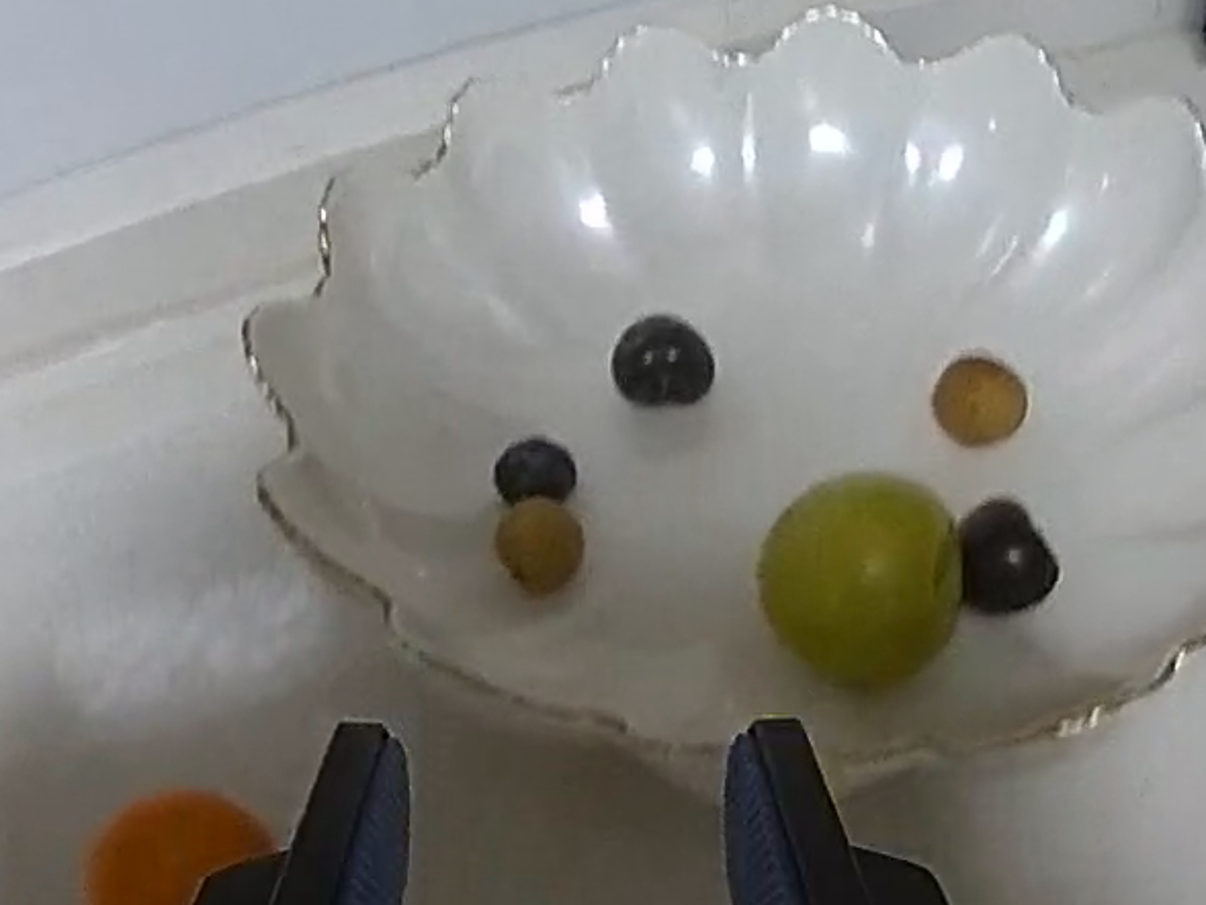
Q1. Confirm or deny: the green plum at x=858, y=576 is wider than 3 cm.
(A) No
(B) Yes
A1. B

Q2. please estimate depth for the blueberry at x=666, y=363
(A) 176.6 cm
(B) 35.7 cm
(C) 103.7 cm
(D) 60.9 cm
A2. B

